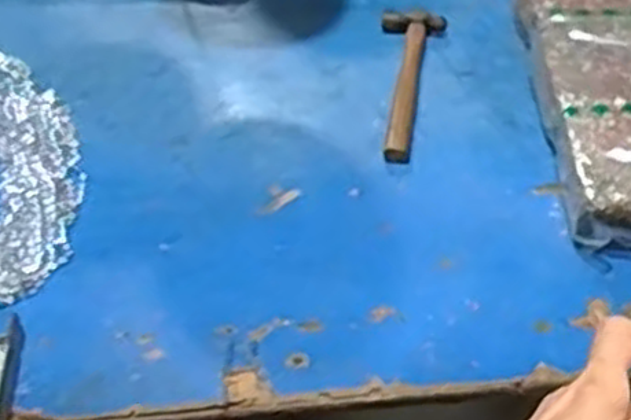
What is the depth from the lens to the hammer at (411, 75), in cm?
99.5
